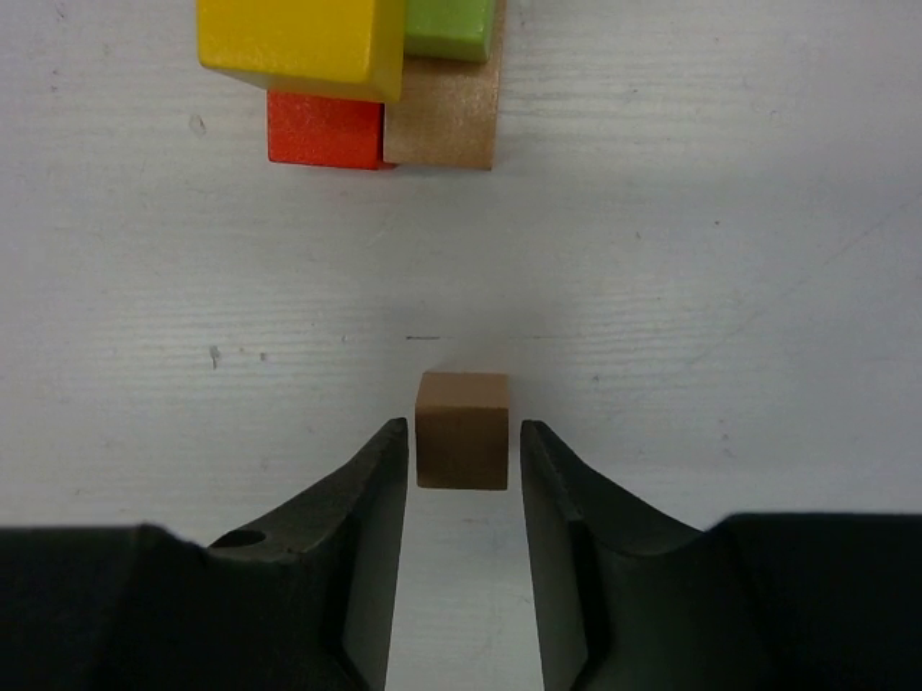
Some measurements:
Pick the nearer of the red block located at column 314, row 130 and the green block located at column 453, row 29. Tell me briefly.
The green block, it seems.
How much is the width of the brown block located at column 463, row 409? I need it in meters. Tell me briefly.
Just about 0.023 m.
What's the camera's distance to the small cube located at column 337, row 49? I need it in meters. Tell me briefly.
Looks like 0.078 m.
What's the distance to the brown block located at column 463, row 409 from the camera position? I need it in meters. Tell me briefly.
0.143 m from the camera.
